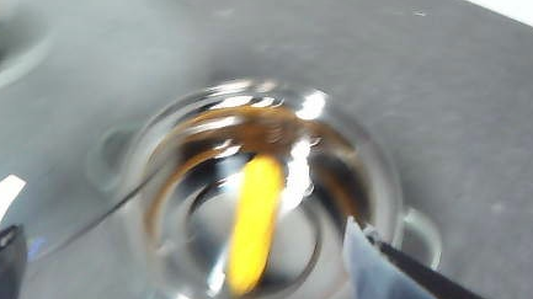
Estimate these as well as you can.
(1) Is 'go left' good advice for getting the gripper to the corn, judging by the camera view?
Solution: No
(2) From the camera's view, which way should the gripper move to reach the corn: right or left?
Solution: Right
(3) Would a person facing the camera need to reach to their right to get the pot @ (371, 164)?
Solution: No
